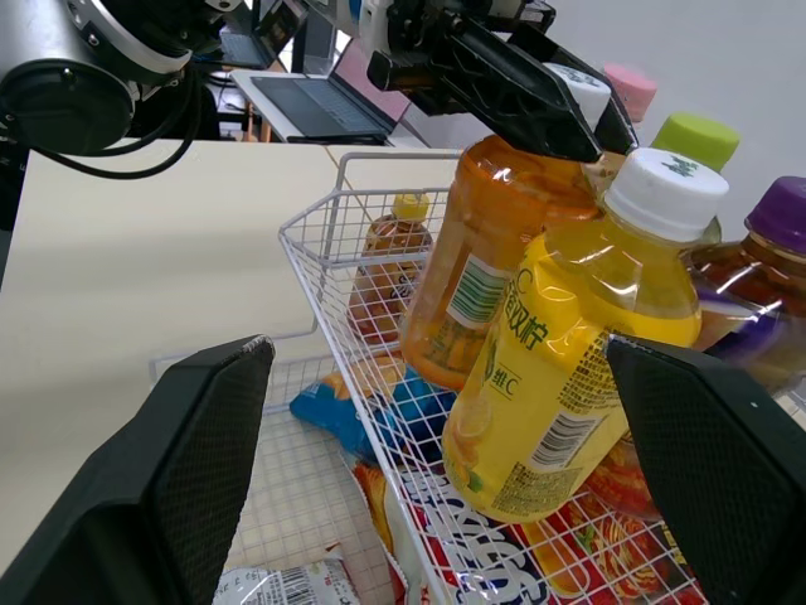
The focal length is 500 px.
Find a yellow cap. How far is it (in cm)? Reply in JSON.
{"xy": [409, 207], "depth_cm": 39.6}
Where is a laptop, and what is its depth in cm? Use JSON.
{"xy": [340, 106], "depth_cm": 122.4}
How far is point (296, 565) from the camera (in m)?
0.313
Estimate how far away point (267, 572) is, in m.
0.262
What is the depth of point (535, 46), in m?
0.207
